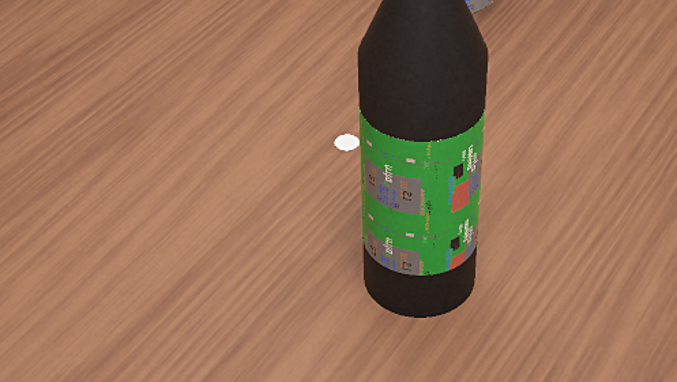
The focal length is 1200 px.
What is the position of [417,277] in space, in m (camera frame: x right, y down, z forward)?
(0.051, 0.055, 0.766)

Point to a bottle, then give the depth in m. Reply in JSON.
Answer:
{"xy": [421, 112], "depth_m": 0.677}

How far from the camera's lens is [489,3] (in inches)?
41.72

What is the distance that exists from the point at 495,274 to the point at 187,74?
0.34 m

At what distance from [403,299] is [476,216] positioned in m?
0.07

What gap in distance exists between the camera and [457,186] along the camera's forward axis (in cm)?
72.1

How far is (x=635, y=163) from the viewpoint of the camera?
0.90 metres

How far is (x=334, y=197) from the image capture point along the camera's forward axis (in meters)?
0.88

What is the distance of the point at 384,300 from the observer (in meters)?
0.79

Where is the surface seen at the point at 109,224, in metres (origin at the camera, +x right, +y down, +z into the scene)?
(-0.166, 0.024, 0.869)

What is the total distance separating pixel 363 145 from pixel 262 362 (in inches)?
6.16

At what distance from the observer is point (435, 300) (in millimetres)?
782

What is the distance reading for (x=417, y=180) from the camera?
711 mm

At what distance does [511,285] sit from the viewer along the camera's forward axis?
2.657 ft
